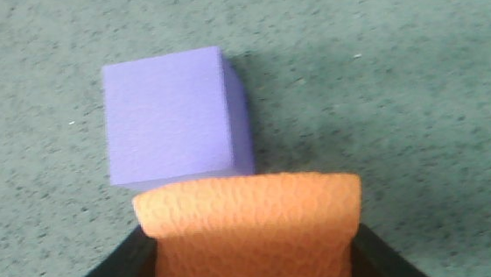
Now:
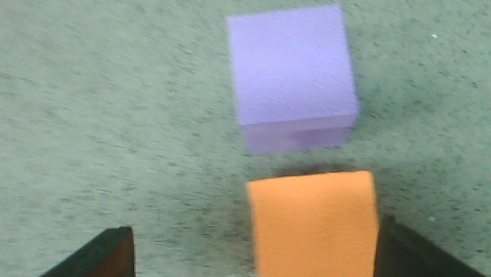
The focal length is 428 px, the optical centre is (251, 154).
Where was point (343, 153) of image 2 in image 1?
hidden
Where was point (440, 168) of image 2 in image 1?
hidden
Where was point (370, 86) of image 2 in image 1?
[285, 116]
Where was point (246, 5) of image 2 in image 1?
[159, 35]
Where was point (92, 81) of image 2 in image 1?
[11, 126]
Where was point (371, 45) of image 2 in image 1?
[288, 70]
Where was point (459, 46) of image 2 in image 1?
[384, 65]
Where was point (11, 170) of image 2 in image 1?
out of view
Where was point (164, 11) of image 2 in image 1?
[79, 47]
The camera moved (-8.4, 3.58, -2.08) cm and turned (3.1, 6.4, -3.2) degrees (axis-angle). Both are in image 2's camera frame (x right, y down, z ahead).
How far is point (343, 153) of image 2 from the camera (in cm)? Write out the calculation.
Same point in image 1: hidden, so can't triangulate
Estimated depth ≈ 26.8 cm
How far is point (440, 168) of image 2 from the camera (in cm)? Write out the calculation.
Same point in image 1: hidden, so can't triangulate
Estimated depth ≈ 26.1 cm
